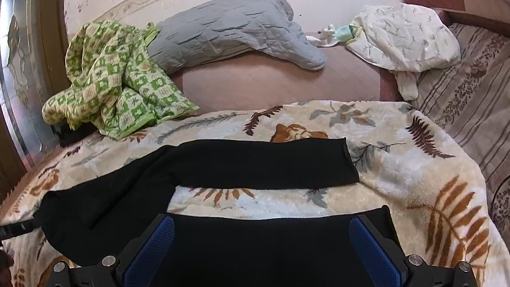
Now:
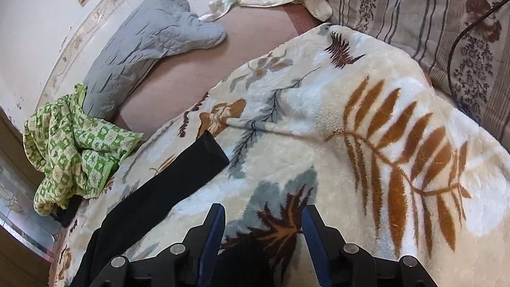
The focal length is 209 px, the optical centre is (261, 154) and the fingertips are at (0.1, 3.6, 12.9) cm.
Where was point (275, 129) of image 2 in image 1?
[362, 178]
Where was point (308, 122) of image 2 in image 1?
[401, 188]
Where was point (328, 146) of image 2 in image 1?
[409, 213]
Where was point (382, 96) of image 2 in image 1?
[464, 193]
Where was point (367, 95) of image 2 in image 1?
[455, 188]
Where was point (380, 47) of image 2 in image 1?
[465, 155]
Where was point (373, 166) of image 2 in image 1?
[447, 238]
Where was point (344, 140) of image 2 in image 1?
[431, 214]
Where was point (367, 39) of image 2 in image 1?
[453, 143]
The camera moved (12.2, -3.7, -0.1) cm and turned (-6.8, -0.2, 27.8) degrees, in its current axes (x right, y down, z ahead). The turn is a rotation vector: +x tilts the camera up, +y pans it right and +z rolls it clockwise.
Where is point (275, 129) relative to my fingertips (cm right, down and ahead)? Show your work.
Same point in image 1: (362, 178)
Lens distortion: too large to triangulate
Depth ~ 28.2 cm
Right of the camera = (x - centre x) * depth / focal length = (275 - 261) * 28.2 / 209 = 1.9 cm
Down from the camera = (y - centre y) * depth / focal length = (129 - 154) * 28.2 / 209 = -3.4 cm
Offset = (right, down, depth) - fingertips = (1.9, -3.4, 28.2) - (0.1, 3.6, 12.9) = (1.8, -7.0, 15.3) cm
Between the fingers? no
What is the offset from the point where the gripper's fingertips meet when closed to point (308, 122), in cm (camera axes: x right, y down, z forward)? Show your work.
Same point in image 1: (401, 188)
Lens distortion: too large to triangulate
Depth ~ 22.2 cm
Right of the camera = (x - centre x) * depth / focal length = (308 - 261) * 22.2 / 209 = 5.0 cm
Down from the camera = (y - centre y) * depth / focal length = (122 - 154) * 22.2 / 209 = -3.4 cm
Offset = (right, down, depth) - fingertips = (5.0, -3.4, 22.2) - (0.1, 3.6, 12.9) = (4.9, -7.0, 9.3) cm
Between the fingers? no
